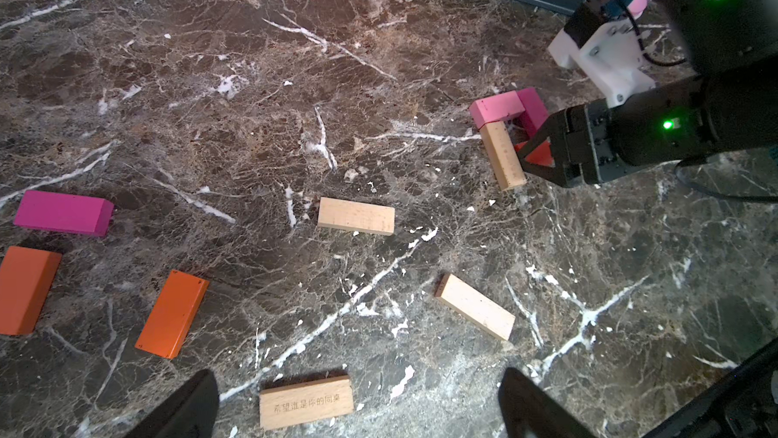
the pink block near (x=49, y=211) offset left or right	25 cm left
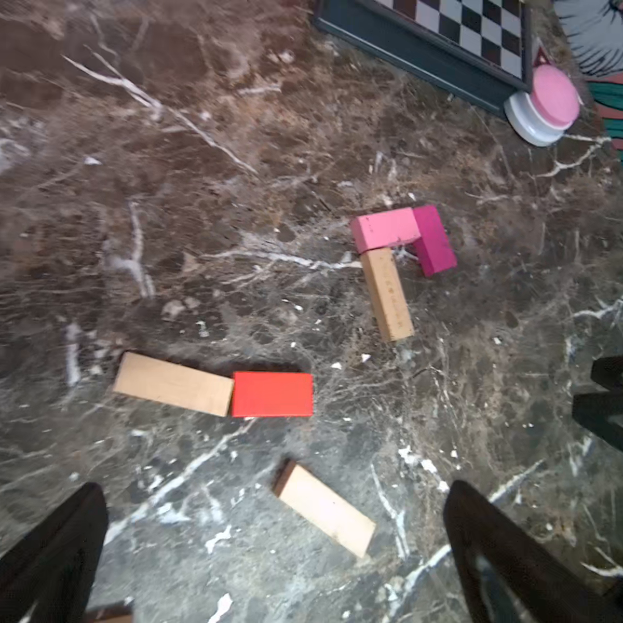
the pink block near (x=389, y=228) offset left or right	11 cm right
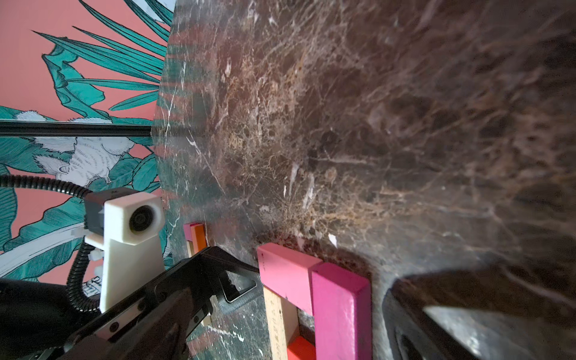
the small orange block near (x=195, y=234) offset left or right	15 cm left
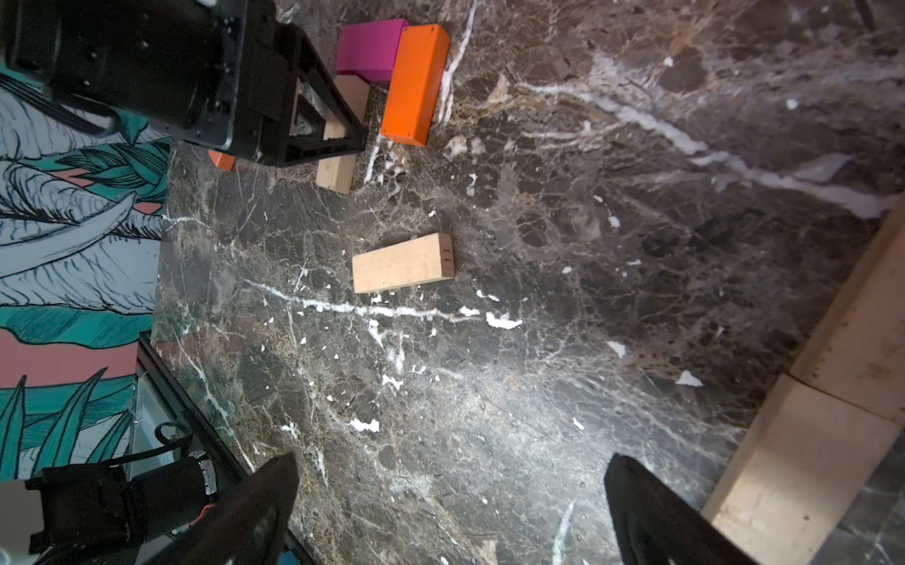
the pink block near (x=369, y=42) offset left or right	6 cm left
